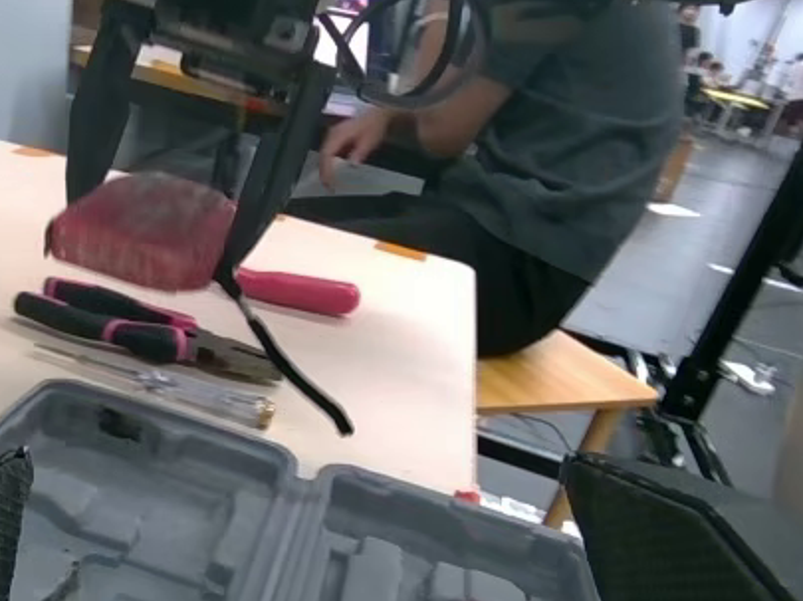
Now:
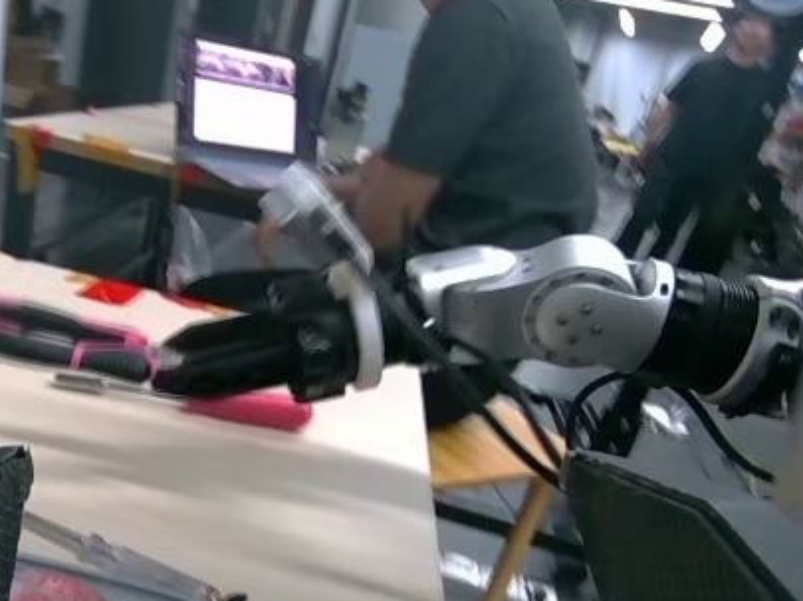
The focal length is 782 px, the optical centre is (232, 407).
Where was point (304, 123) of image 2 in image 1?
[377, 51]
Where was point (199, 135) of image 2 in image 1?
hidden
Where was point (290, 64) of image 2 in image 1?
out of view
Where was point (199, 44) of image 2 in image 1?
out of view
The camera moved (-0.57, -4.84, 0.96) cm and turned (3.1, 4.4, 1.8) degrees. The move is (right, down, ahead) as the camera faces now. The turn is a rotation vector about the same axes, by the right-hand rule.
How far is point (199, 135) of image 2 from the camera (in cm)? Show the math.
In image 1: hidden, so can't triangulate
Estimated depth ≈ 139.6 cm
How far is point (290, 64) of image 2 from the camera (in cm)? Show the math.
In image 1: out of view, so can't triangulate
Estimated depth ≈ 146.8 cm
